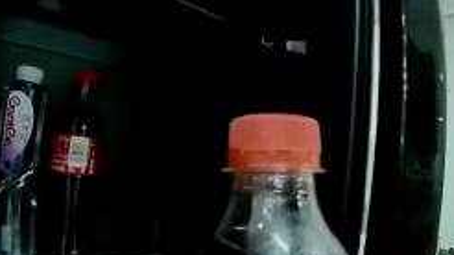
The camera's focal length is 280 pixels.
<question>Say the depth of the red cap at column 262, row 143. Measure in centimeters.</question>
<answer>I'd say 7.6 cm.</answer>
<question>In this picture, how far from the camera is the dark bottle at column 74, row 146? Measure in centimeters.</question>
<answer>The dark bottle at column 74, row 146 sits about 28.3 cm away.</answer>
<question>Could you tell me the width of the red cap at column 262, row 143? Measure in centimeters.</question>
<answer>1.6 cm or so.</answer>
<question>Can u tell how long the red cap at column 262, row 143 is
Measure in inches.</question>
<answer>Somewhere around 1.0 in.</answer>
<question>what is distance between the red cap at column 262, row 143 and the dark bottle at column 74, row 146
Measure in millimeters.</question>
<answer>Roughly 304 mm in a straight line.</answer>
